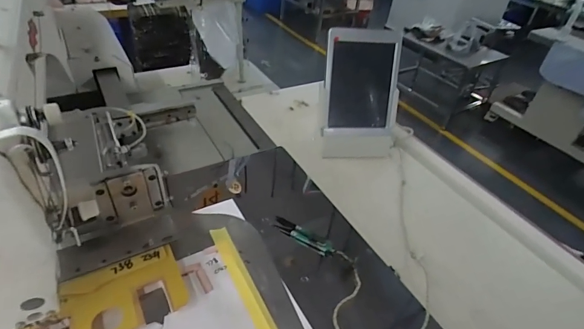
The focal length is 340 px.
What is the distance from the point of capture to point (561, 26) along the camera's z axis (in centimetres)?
206.2

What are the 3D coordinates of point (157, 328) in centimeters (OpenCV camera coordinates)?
(-16.3, 19.9, 41.7)

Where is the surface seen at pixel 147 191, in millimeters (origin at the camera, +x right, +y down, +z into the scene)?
(-205, 38, 488)

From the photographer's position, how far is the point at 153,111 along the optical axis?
666 mm

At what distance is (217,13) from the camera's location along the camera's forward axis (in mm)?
988

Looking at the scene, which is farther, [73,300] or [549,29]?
[549,29]

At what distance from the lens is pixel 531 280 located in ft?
1.928

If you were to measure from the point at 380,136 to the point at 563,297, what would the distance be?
1.351 feet

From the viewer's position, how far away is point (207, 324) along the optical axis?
1.418 feet

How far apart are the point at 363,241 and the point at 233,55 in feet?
2.474

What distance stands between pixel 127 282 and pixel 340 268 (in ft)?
0.938

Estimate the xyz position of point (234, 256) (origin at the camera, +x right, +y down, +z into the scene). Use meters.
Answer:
(-0.084, 0.133, 0.500)

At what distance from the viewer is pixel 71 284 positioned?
41.6 cm

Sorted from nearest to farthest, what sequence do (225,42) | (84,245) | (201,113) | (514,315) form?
(84,245)
(514,315)
(201,113)
(225,42)

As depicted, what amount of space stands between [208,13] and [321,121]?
51.9 cm

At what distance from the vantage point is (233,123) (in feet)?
2.599

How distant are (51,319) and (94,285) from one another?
0.052 m

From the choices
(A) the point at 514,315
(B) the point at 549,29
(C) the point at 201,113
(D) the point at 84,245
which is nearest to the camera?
(D) the point at 84,245

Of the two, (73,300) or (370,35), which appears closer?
(73,300)

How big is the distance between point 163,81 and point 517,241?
1.054m

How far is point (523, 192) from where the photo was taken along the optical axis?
2082 mm

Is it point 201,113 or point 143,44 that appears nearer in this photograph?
point 201,113

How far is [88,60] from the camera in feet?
2.416
